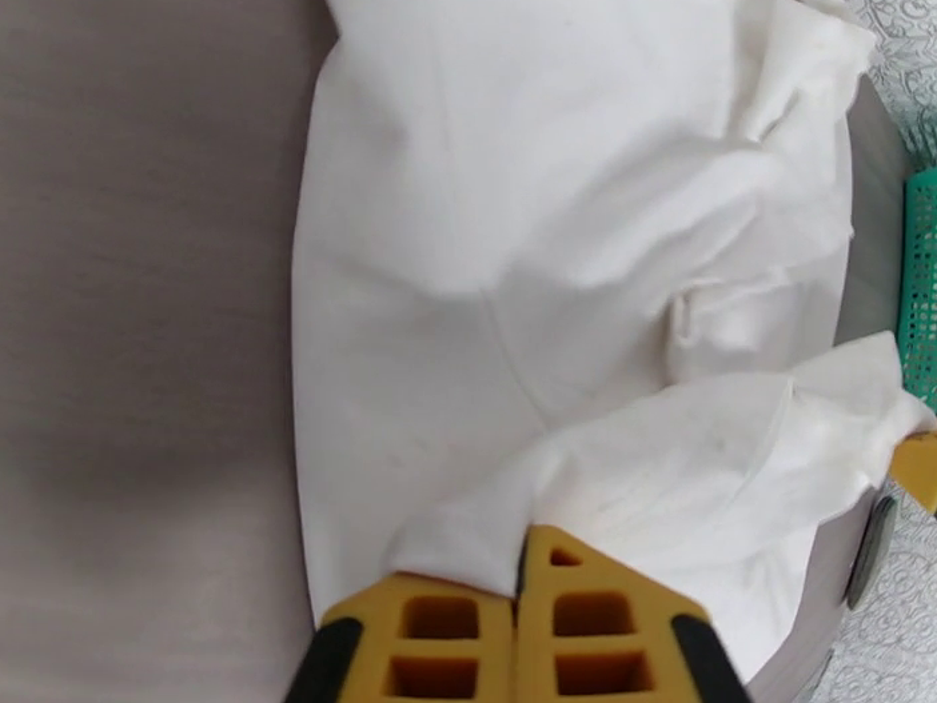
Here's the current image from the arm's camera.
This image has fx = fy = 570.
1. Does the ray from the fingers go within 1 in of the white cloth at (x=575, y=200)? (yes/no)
No
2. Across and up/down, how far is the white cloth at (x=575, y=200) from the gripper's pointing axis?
Right 0.7 in, then up 1.5 in
